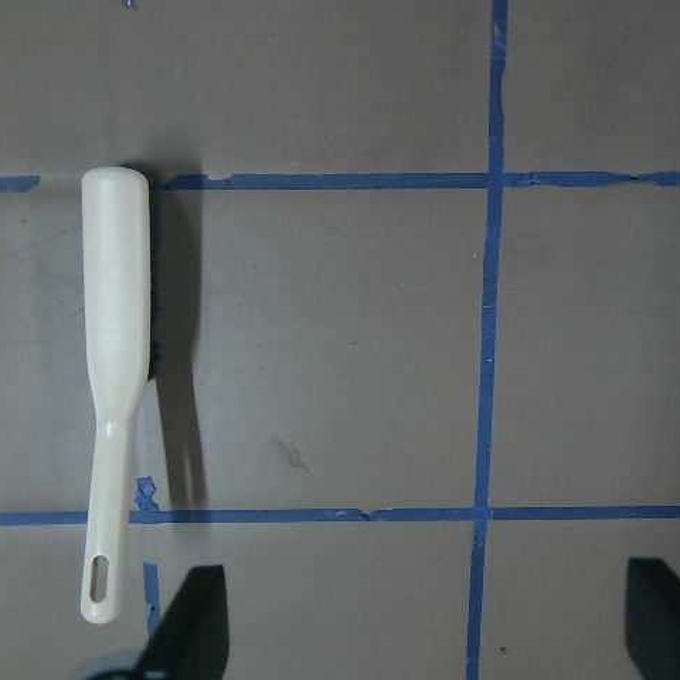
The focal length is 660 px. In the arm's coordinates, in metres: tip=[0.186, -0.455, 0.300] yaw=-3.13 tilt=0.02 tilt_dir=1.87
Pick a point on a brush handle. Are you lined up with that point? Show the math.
Brush handle: pixel (116, 191)
Spot straight below the gripper: (387, 364)
Gap right in the image ≈ -0.160 m
Gap up in the image ≈ 0.116 m
Image right, in the arm's axes = (cos(yaw), sin(yaw)) = (cos(-3.13), sin(-3.13)) = (-1.000, -0.012)
Image up, in the arm's axes = (-sin(yaw), cos(yaw)) = (0.012, -1.000)
Move = gap right × image right + gap up × image up = -0.160 × (-1.000, -0.012) + 0.116 × (0.012, -1.000) = (0.161, -0.114) m
Target = tip + move = (0.186, -0.455) + (0.161, -0.114) = (0.347, -0.569) m
Distance to move = √(0.161² + (-0.114)²) = 0.197 m
Lined up (within 0.02 m)? 0.197 ≥ 0.02, so no
